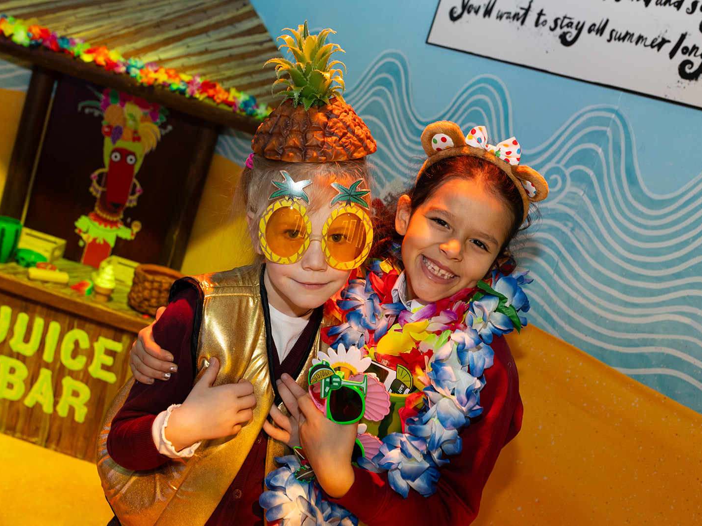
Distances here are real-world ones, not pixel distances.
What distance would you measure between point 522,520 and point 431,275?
1.36m

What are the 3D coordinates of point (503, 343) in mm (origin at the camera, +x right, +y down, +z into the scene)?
(406, 215, 1508)

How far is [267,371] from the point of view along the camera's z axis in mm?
1329

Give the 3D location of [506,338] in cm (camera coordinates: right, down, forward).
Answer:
(62, 30, 225)

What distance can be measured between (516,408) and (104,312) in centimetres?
176

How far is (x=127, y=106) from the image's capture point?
275cm

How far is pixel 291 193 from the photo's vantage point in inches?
48.2

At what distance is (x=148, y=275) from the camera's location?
2.45 m

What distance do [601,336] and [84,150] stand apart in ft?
8.17

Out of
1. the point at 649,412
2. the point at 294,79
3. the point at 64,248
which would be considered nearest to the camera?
the point at 294,79

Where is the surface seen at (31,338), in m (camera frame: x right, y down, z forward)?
(-1.42, 0.34, 2.53)

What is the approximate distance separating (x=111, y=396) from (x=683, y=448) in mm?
2298

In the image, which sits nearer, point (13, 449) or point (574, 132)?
point (574, 132)

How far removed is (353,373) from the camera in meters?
1.35

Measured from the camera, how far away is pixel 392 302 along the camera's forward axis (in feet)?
5.29

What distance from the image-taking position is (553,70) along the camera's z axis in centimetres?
216

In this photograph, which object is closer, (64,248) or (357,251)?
(357,251)

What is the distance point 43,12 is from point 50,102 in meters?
0.46

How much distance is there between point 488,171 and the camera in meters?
1.49

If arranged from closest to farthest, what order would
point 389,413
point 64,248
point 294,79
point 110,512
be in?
1. point 294,79
2. point 389,413
3. point 110,512
4. point 64,248

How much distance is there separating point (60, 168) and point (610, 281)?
2561 mm

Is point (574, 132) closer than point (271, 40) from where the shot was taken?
Yes

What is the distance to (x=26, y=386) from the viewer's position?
2.58 metres
